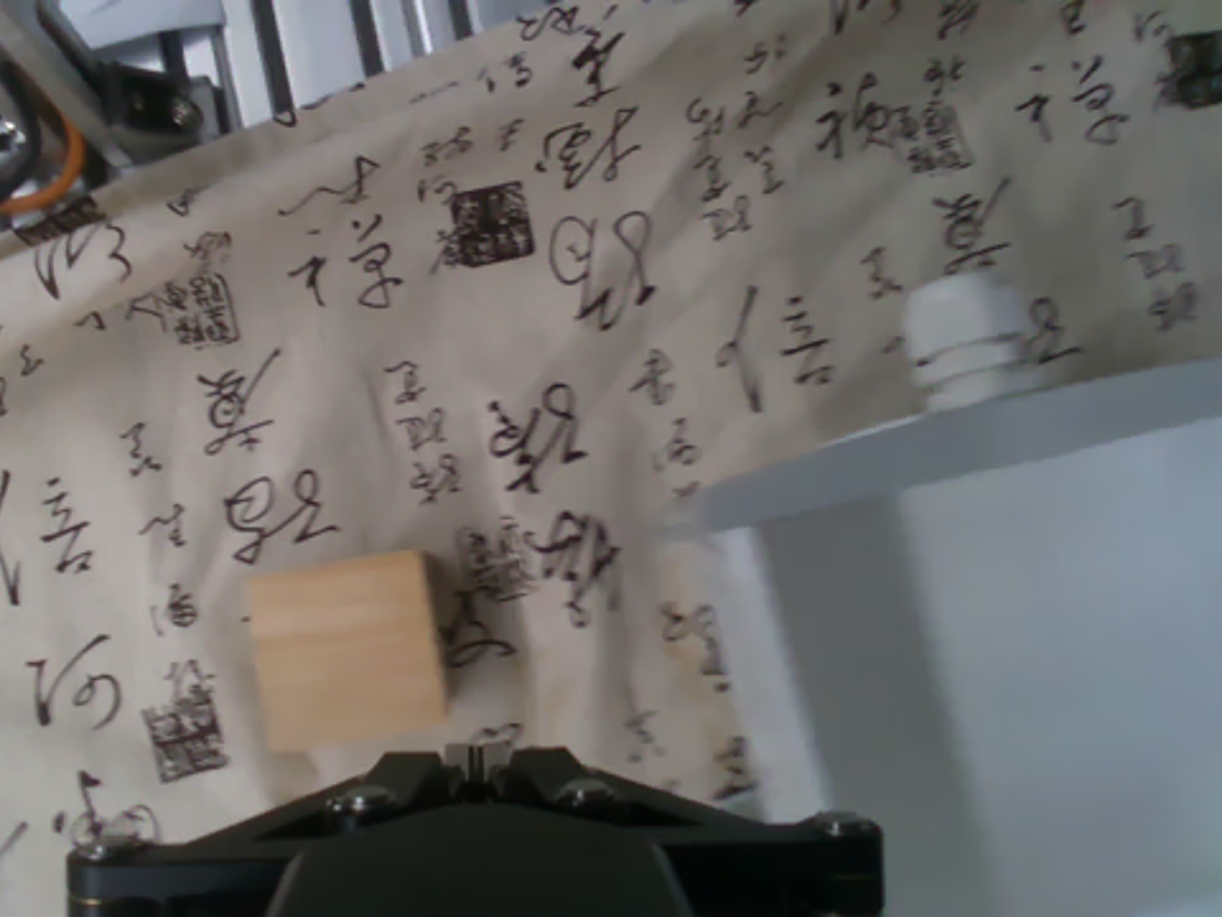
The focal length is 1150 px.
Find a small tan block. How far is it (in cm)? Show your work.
Location: (344, 632)
Opposite edges: (259, 666), (435, 637)
Apparent size = √((435 - 259)² + (666 - 637)²) = 178 px
True size ≈ 6.0 cm
Depth = focal length × true size / apparent size = 1150 × 6.0 / 178 = 38.8 cm
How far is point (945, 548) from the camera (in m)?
0.341
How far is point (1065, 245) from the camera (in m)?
0.461
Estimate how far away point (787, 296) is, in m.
0.459
